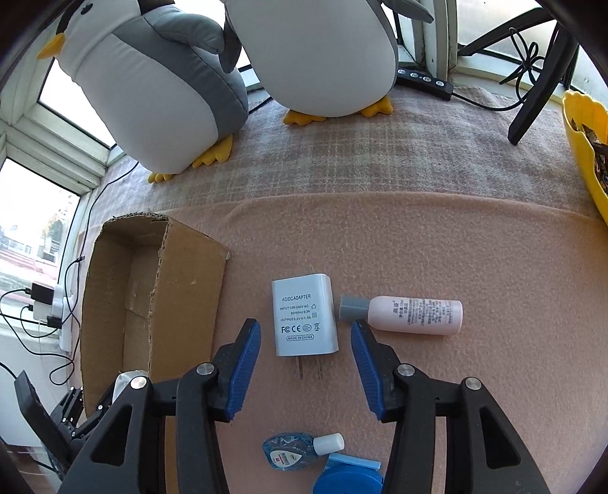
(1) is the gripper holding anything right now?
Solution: no, its jaws are open and there's nothing gripped between them.
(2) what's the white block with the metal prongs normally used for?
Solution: charging devices from a wall outlet
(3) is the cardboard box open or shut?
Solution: it's open, and you can see inside it.
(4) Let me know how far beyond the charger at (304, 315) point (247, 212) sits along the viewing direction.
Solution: Depth difference is 0.058 m.
